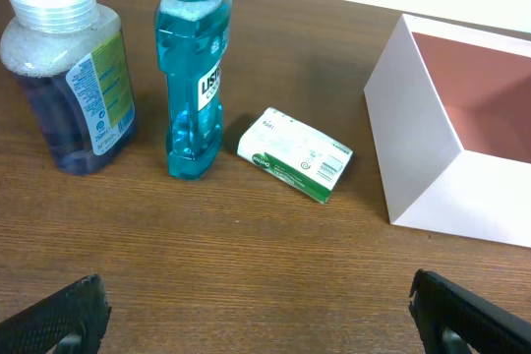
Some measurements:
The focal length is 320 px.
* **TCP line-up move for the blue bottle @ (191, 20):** 1.5 inches left / 2.9 inches up
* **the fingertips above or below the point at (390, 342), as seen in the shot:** above
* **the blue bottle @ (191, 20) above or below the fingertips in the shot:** above
